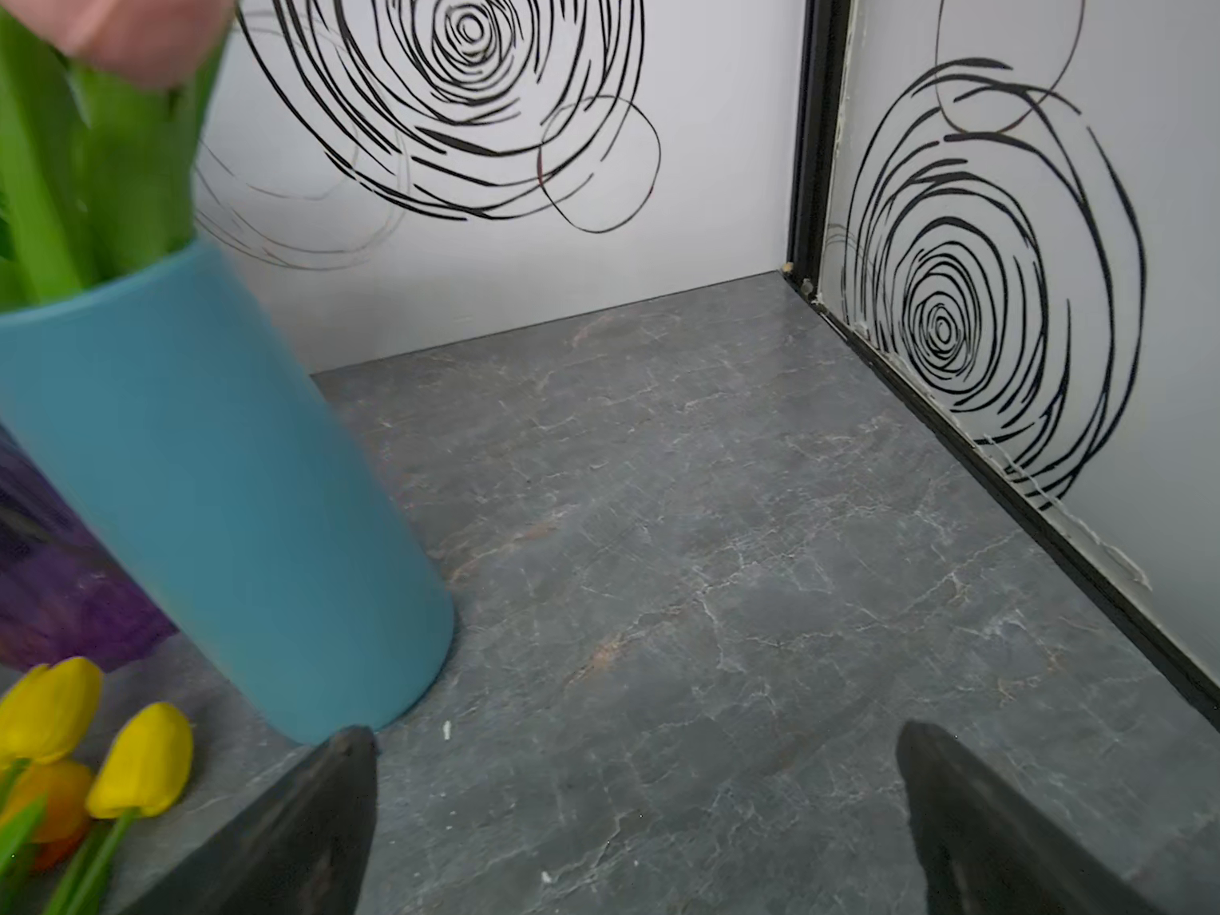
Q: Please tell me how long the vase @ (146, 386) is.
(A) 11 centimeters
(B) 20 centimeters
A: (B)
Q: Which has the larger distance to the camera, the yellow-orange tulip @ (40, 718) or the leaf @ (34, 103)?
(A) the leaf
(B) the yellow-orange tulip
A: (B)
